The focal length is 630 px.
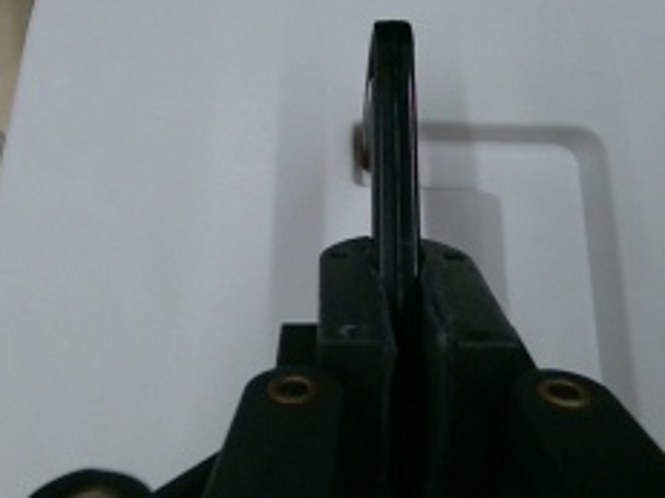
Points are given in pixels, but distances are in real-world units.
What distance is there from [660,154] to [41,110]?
0.470ft

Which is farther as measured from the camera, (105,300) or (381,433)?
(105,300)

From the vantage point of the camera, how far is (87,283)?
0.12 metres

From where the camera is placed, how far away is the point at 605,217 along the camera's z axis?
0.14m

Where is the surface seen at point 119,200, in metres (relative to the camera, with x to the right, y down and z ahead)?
(-0.046, -0.010, 0.133)

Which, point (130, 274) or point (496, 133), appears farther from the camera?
point (496, 133)

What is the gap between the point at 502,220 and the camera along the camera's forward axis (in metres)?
0.14

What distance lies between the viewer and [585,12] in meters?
0.16

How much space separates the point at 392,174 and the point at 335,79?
0.187 feet

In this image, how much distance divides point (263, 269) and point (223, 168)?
0.086 ft

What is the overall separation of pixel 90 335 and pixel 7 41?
0.28m

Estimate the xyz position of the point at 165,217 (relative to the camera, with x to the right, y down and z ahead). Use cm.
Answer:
(-3.5, -0.7, 13.3)

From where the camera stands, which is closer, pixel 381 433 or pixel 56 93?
pixel 381 433

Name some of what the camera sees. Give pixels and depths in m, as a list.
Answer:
- lid (154, 185): 0.135 m

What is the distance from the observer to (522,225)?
5.65 inches

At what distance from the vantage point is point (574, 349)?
0.13 meters

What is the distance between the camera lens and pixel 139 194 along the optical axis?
0.441 feet

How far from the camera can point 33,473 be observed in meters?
0.10
